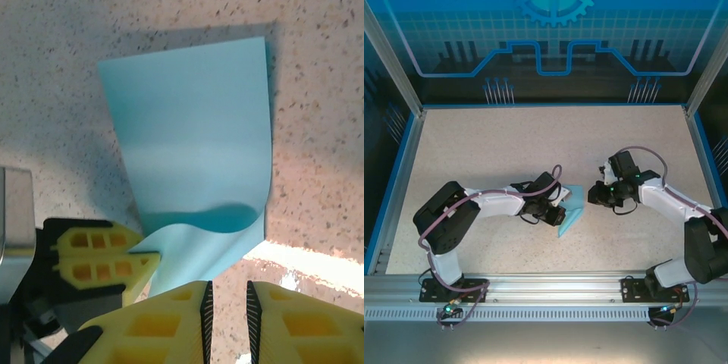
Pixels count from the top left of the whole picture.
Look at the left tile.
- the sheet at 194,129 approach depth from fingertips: 10.1 cm.
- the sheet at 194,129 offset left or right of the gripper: 2.0 cm to the left.
